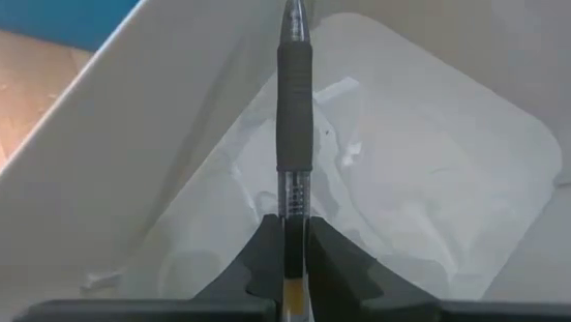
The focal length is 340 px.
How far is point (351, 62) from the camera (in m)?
0.151
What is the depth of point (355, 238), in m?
0.140
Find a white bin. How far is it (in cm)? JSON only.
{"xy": [65, 213], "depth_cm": 9.7}
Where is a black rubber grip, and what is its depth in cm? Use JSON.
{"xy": [295, 51], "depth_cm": 9.2}
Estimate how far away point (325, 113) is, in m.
0.149
